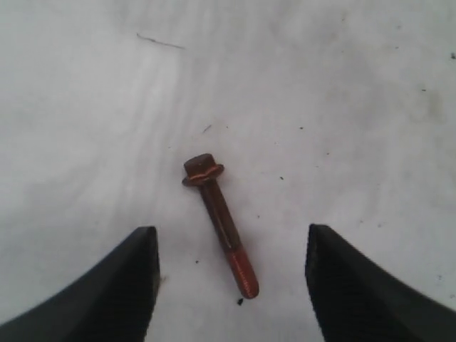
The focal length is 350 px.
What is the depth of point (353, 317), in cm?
8.4
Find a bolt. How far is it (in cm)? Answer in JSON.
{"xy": [201, 167], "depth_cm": 15.7}
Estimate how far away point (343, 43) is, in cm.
18.6
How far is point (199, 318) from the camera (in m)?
0.166
